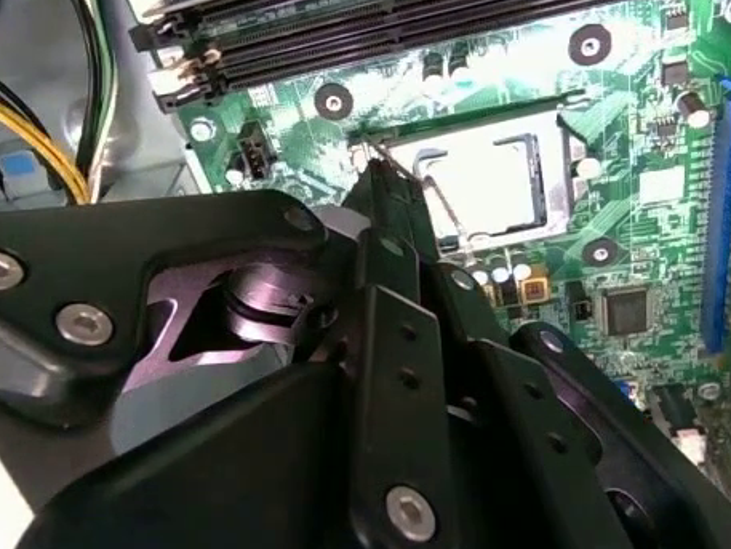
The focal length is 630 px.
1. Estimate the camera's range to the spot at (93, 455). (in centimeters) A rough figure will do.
~7 cm
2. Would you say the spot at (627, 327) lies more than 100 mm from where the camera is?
yes
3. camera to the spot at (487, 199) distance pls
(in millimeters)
~206 mm
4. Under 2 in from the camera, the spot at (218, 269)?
no
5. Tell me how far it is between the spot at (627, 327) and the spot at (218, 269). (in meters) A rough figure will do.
~0.19 m
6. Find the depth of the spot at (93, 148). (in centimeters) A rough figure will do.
~19 cm
